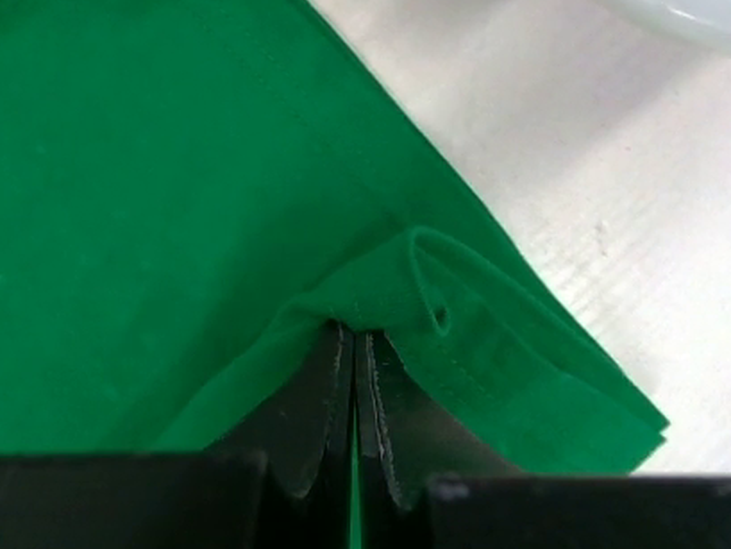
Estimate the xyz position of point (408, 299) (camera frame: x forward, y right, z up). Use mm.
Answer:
(168, 10, -6)

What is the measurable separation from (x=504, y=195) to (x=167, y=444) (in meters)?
0.109

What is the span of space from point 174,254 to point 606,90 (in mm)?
125

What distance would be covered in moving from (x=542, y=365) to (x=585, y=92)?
0.246ft

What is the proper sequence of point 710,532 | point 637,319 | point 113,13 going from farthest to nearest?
point 637,319 → point 113,13 → point 710,532

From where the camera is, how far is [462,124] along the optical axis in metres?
0.188

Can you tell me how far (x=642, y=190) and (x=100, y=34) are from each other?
0.492 ft

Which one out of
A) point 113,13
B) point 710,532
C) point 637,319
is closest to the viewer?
point 710,532

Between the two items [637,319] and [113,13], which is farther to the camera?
[637,319]

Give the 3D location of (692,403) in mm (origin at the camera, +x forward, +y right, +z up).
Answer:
(201, 93, -37)

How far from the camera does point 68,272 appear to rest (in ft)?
0.594

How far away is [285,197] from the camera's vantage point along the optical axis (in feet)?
0.606

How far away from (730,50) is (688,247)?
0.121m

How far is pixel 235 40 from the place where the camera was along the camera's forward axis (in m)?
0.179

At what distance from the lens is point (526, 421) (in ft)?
0.608

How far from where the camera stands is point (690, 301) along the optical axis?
7.82 inches

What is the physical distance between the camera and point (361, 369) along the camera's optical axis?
0.380 ft

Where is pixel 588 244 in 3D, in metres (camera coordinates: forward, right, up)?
(0.194, 0.062, 0.008)

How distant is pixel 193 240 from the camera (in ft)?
0.599

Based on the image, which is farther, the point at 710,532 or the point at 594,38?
the point at 594,38

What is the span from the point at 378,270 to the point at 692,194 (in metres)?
0.095

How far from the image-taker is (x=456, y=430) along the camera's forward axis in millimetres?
90

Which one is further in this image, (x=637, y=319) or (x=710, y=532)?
(x=637, y=319)
